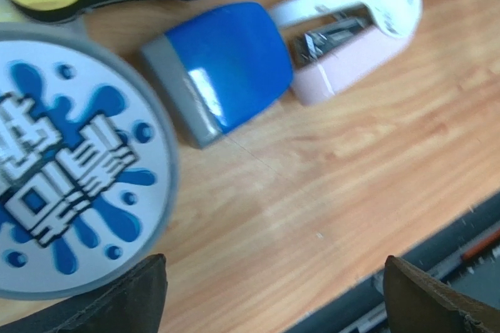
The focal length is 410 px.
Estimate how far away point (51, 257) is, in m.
0.096
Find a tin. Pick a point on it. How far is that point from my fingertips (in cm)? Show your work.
Where the fingertips would meet: pixel (274, 267), depth ≈ 14.9 cm
Tin: pixel (24, 165), depth ≈ 9.0 cm
Forward = object depth − fingertip depth = 9.0 − 14.9 = -5.9 cm
Right of the fingertips ≈ -5.6 cm
Down from the fingertips ≈ -3.0 cm
Distance = √(forward² + right² + down²) = √((-5.9)² + (-5.6)² + (-3.0)²) = 8.7 cm
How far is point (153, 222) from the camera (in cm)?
10.5
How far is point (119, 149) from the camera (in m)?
0.098
